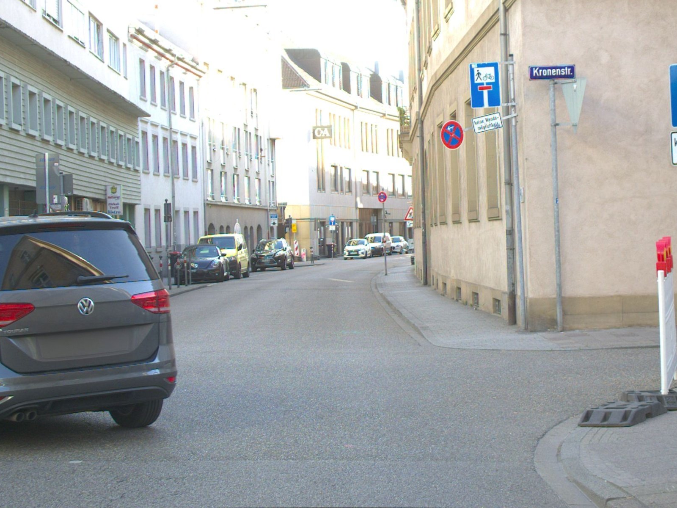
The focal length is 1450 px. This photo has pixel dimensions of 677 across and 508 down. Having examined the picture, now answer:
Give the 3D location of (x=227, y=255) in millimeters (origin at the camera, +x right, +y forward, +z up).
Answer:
(-4199, 54576, -34)

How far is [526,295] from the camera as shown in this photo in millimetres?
21542

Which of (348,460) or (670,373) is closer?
(348,460)

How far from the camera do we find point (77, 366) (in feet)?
31.4

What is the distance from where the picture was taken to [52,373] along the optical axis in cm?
950

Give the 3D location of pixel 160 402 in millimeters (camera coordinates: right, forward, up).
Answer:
(-1223, 9987, -1015)

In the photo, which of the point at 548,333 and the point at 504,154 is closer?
the point at 548,333

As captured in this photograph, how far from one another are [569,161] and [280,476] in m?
12.2

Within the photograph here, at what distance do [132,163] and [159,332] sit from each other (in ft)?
137

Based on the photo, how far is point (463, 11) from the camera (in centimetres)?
2917

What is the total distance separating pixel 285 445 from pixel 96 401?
1.39 metres

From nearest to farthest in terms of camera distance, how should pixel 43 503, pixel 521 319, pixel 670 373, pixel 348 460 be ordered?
pixel 43 503
pixel 348 460
pixel 670 373
pixel 521 319

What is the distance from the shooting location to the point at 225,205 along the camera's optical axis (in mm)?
73728

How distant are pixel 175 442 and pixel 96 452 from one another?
0.72 metres

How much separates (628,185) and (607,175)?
1.07 ft

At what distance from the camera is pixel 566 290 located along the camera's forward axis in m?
20.4

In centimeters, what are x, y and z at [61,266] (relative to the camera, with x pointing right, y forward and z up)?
(-187, 978, -8)

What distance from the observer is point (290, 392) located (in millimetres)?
13031

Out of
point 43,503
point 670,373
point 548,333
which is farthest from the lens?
point 548,333

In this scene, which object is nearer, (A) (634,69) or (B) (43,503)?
(B) (43,503)

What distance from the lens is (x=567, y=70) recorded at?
65.4 ft

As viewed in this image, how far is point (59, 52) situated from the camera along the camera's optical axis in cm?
3638

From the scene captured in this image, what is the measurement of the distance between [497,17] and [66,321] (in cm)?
1533
